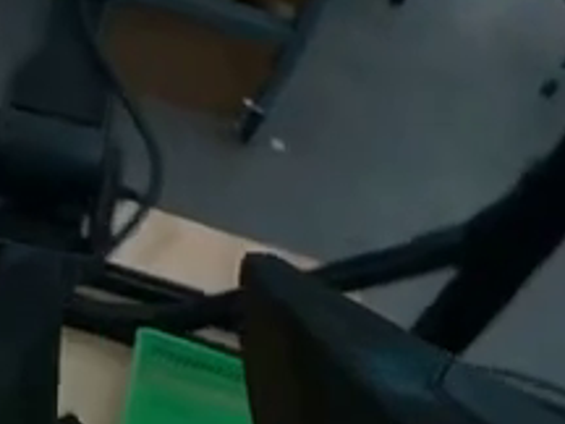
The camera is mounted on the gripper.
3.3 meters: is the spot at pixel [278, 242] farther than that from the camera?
No

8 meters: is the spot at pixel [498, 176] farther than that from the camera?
No

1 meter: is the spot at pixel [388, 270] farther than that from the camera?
No

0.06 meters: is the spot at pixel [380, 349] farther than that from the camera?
Yes

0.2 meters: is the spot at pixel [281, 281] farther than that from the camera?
No

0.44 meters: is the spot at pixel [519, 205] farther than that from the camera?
Yes

